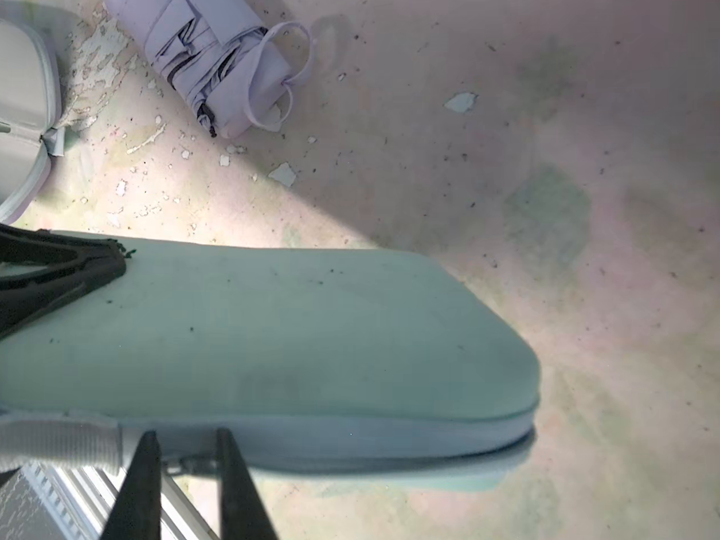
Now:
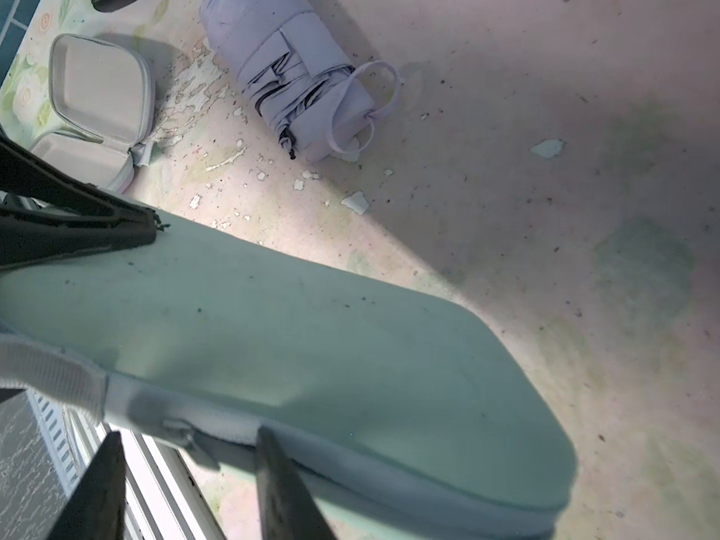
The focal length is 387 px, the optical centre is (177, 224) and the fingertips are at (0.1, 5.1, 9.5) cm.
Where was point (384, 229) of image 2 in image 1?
[313, 200]
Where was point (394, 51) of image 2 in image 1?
[305, 5]
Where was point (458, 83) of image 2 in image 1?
[371, 37]
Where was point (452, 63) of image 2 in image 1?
[364, 15]
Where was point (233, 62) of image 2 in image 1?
[136, 32]
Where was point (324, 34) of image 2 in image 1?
out of view
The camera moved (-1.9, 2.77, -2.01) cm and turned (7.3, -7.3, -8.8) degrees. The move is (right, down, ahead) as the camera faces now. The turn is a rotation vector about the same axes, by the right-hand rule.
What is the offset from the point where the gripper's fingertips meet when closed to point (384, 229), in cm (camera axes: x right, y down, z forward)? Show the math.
Same point in image 1: (313, 200)
Lens distortion: small
With the camera's turn undone = (313, 200) rotated by (-7.3, 7.3, 8.8) degrees = (370, 276)
Disparity in y = 276 − 229 = 47 px
Pixels from centre = 276 − 224 = 52 px
Depth = (focal length × move down − pixels from centre × move ahead) ÷ disparity = (387 × 2.77 − 52 × (-2.01)) ÷ 47 = (1071.99 − (-104.52)) ÷ 47 = 1176.51 ÷ 47 = 25.0 cm
Right of the camera = (x − centre x) × depth ÷ focal length = (384 − 177) × 25.0 ÷ 387 = 13.4 cm
Down from the camera = (y − centre y) × depth ÷ focal length = (229 − 224) × 25.0 ÷ 387 = 0.3 cm
Offset = (right, down, depth) − fingertips = (13.4, 0.3, 25.0) − (0.1, 5.1, 9.5) = (13.3, -4.8, 15.5) cm
Would the fingertips close on that exact spot? no
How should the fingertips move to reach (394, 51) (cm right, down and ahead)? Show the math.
Same point in image 1: (305, 5)
Lens distortion: small
With the camera's turn undone = (305, 5) rotated by (-7.3, 7.3, 8.8) degrees = (382, 81)
Disparity in y = 81 − 51 = 30 px
Pixels from centre = 81 − 224 = -143 px
Depth = (focal length × move down − pixels from centre × move ahead) ÷ disparity = (387 × 2.77 − (-143) × (-2.01)) ÷ 30 = (1071.99 − 287.43) ÷ 30 = 784.56 ÷ 30 = 26.2 cm
Right of the camera ≈ 14.7 cm
Down from the camera ≈ -10.9 cm
Offset = (right, down, depth) − fingertips = (14.7, -10.9, 26.2) − (0.1, 5.1, 9.5) = (14.6, -16.0, 16.7) cm
Would the fingertips close on that exact spot? no
